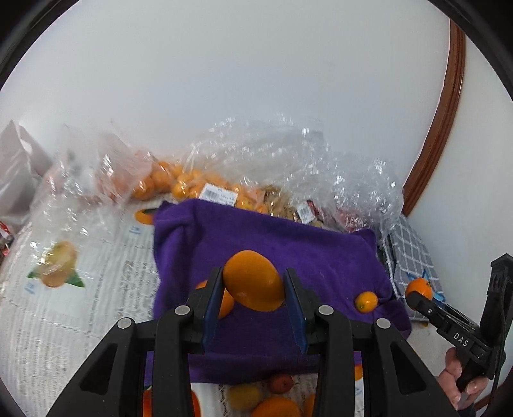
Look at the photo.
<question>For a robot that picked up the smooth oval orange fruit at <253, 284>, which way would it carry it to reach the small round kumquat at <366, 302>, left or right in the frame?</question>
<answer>right</answer>
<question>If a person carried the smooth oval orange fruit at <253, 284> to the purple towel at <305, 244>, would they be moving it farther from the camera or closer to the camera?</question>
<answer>farther</answer>
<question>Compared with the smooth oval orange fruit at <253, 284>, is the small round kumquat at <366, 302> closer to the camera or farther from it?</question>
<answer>farther</answer>
